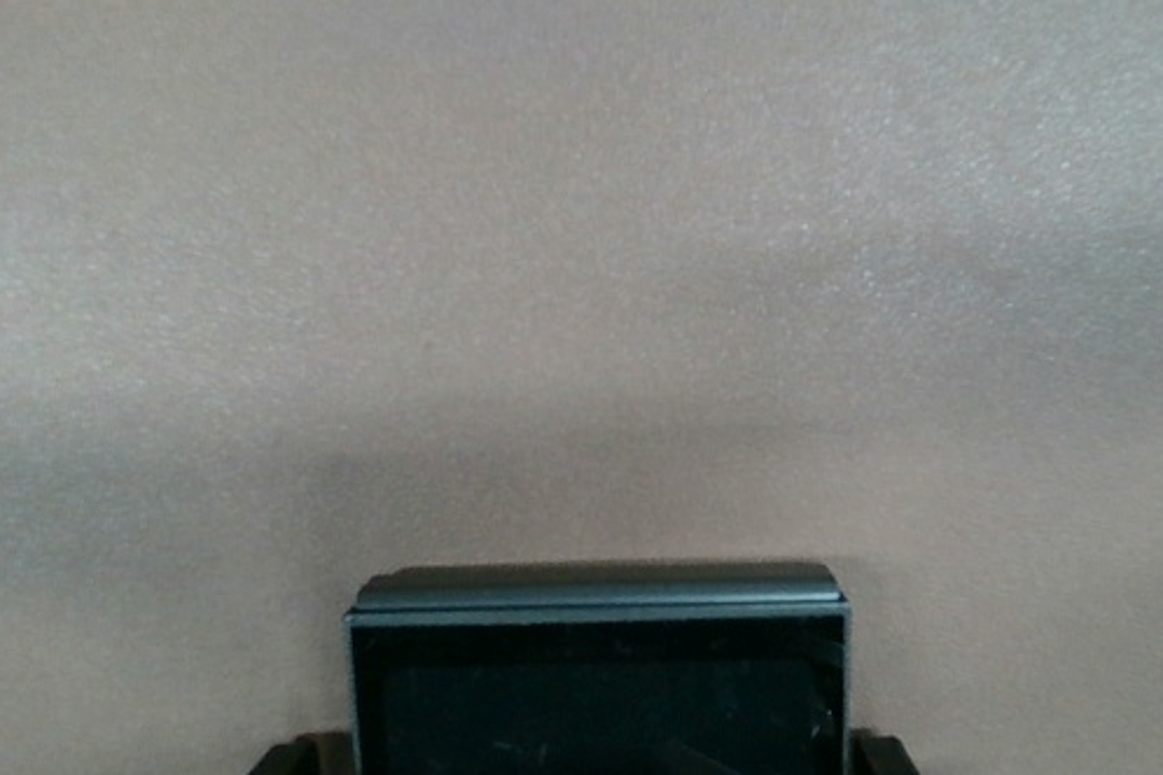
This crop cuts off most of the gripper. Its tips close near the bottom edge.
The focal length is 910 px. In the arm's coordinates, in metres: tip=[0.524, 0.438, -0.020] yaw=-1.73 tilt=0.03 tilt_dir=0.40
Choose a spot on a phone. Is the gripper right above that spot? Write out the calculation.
Phone: at (603, 764)
Going straight down, the gripper lands at: (588, 757)
Error right in the picture ~ 0.004 m
Error up in the picture ~ 0.014 m
Picture right, in the arm's axes = (cos(yaw), sin(yaw)) = (cos(-1.73), sin(-1.73)) = (-0.159, -0.987)
Picture up, in the arm's axes = (-sin(yaw), cos(yaw)) = (0.987, -0.159)
Move = error right * picture right + error up * picture up = 0.004 * (-0.159, -0.987) + 0.014 * (0.987, -0.159) = (0.013, -0.006) m
Target = tip + move = (0.524, 0.438) + (0.013, -0.006) = (0.537, 0.432) m
Distance to move = sqrt(0.013**2 + (-0.006)**2) = 0.014 m
Lined up (within 0.02 m)? 0.014 < 0.02, so yes
